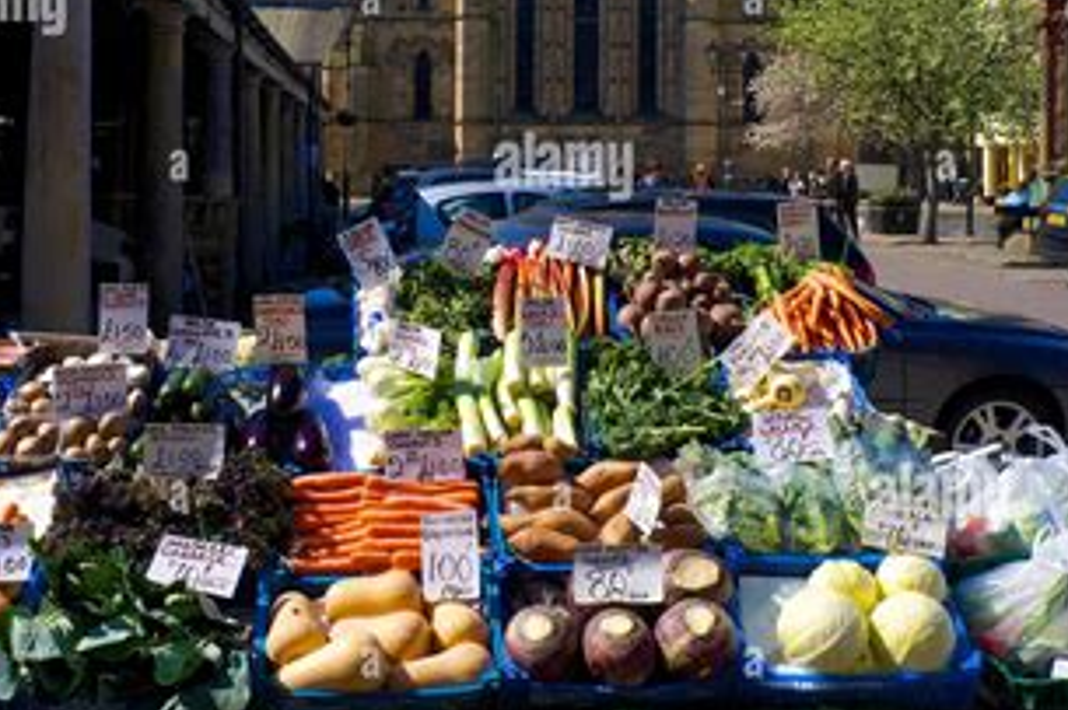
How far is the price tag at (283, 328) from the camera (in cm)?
610.5
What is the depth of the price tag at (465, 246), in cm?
715.2
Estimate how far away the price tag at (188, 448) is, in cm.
489.8
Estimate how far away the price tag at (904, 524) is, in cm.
457.8
